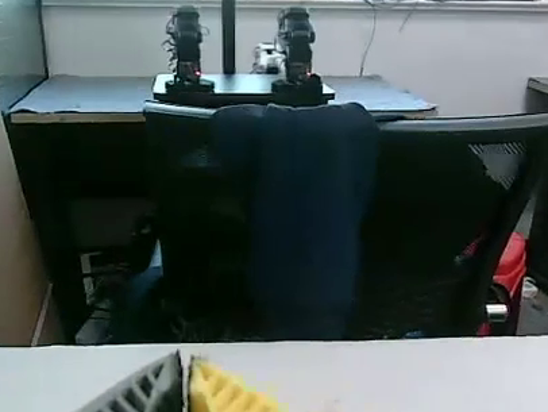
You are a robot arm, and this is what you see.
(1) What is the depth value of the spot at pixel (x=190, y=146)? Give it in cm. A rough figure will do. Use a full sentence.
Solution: The camera sees the spot at pixel (x=190, y=146) at a depth of 61 cm.
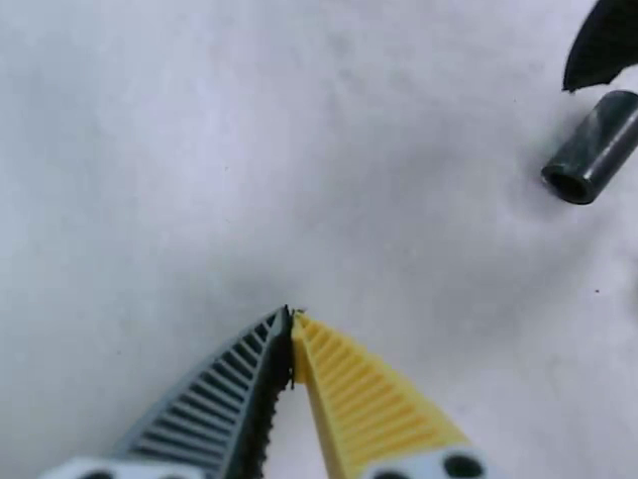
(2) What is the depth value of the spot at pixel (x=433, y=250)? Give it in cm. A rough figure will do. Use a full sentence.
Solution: The camera sees the spot at pixel (x=433, y=250) at a depth of 15 cm.
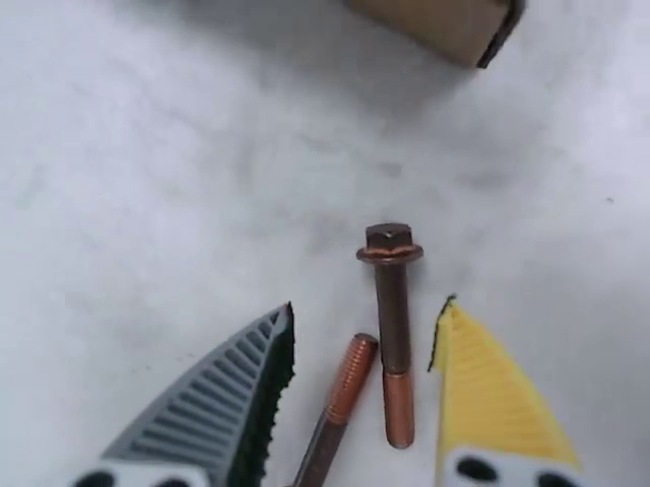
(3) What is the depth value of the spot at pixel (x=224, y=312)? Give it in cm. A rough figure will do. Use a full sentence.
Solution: The camera sees the spot at pixel (x=224, y=312) at a depth of 16 cm.
